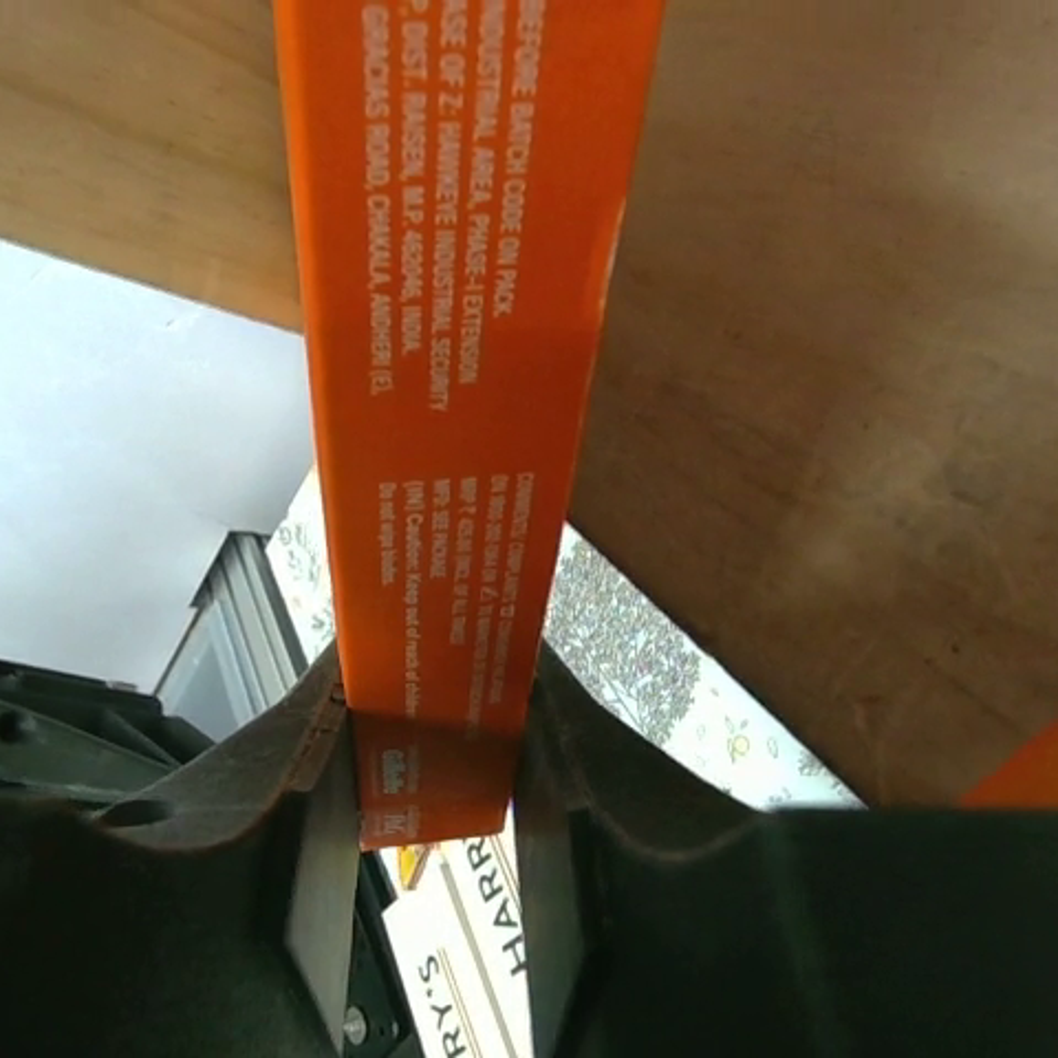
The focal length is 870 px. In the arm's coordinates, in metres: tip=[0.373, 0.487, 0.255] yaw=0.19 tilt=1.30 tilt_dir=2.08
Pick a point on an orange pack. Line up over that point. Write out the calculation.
Orange pack: pixel (461, 131)
Spot straight below the gripper: (510, 658)
Gap right in the image ≈ 0.079 m (measured in the arm's xy plane; from this camera angle, the point appears left of the landing spot)
Gap up in the image ≈ 0.018 m
Image right, in the arm's axes = (cos(yaw), sin(yaw)) = (cos(0.19), sin(0.19)) = (0.982, 0.189)
Image up, in the arm's axes = (-sin(yaw), cos(yaw)) = (-0.189, 0.982)
Move = gap right × image right + gap up × image up = 0.079 × (0.982, 0.189) + 0.018 × (-0.189, 0.982) = (0.074, 0.033) m
Goal = tip + move = (0.373, 0.487) + (0.074, 0.033) = (0.447, 0.520) m
Length of the move = √(0.074² + 0.033²) = 0.081 m
Lined up already (within 0.02 m)? 0.081 ≥ 0.02, so no
